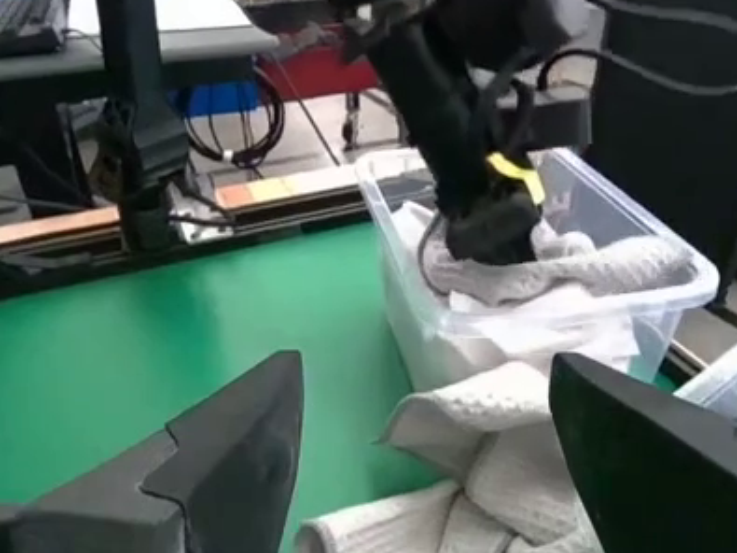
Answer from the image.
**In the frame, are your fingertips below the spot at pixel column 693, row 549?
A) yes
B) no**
B

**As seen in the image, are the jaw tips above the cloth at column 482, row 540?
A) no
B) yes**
B

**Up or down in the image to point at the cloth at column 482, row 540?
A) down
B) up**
A

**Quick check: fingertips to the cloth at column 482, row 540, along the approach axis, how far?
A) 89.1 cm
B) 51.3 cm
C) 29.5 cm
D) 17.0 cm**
D

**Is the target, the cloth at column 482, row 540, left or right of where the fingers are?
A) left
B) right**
B

